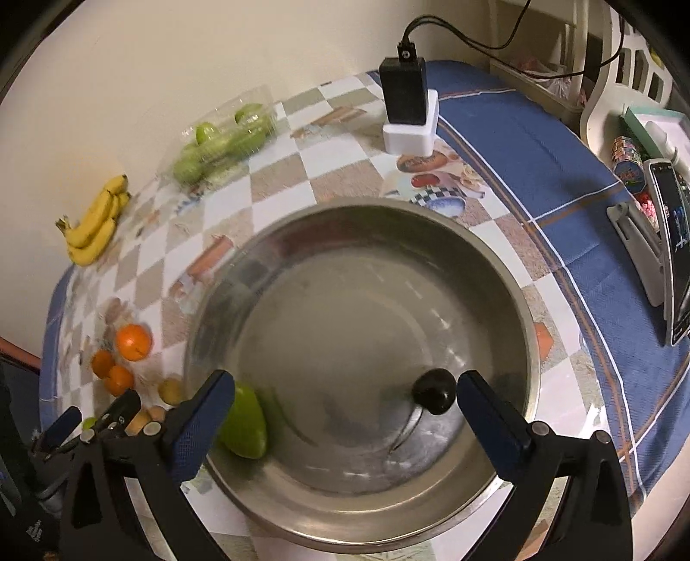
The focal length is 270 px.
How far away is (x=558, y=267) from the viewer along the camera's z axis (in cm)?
15.6

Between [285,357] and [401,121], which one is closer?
[285,357]

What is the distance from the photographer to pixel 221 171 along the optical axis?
12.08 inches

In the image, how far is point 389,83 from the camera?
0.172 meters

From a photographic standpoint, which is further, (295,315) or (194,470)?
(295,315)

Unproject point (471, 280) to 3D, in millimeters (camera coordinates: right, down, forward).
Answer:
(82, -10, 157)

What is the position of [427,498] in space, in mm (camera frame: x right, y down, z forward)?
(50, 119, 118)

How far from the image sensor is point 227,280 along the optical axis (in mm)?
191

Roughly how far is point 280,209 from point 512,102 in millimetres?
358

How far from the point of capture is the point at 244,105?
0.314m

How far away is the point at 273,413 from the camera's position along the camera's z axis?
0.171 metres

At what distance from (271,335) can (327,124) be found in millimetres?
271

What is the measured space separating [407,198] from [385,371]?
144 millimetres

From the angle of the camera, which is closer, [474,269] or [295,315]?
[474,269]

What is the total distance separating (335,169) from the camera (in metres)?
0.249

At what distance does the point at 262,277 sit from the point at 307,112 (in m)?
0.280

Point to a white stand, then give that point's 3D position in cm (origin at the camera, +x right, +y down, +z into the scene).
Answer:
(409,140), at (6.3, -15.0, 21.7)

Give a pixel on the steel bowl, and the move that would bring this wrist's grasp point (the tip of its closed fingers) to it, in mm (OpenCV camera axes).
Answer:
(509,302), offset (95, -33, 3)

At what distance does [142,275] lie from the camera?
27.4 cm

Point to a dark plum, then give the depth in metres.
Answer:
[434,391], 0.136 metres

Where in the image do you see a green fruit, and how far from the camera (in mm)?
(246, 427), 144 mm
